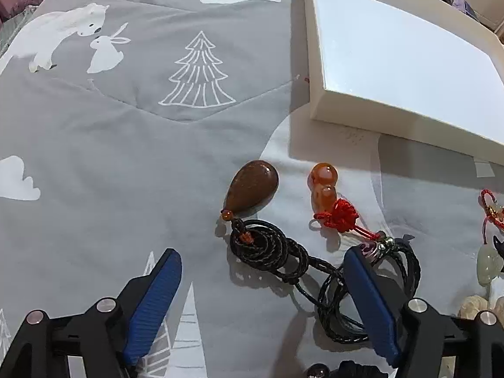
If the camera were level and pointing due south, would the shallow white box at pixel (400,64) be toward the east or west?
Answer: west
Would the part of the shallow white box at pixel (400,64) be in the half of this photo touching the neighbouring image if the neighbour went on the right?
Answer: yes
